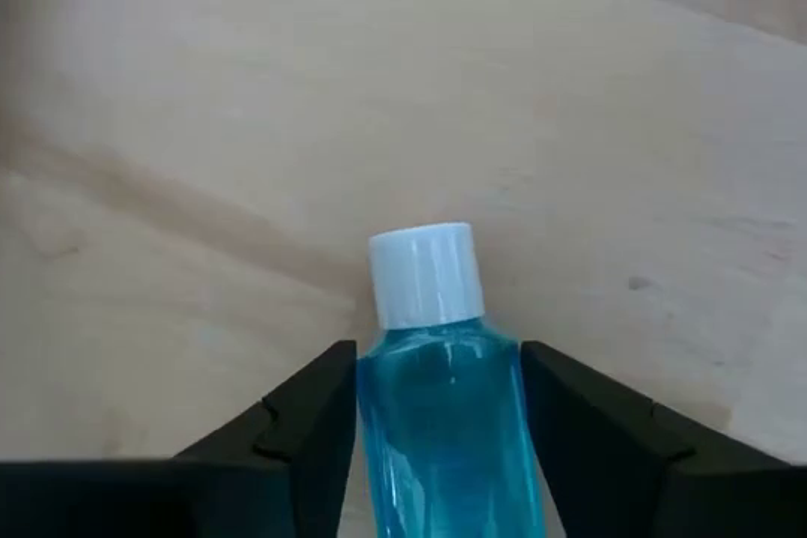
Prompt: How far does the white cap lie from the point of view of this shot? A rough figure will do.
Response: 10 centimeters.

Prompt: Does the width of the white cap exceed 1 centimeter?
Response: Yes.

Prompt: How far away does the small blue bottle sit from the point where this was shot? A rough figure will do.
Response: 9 centimeters.

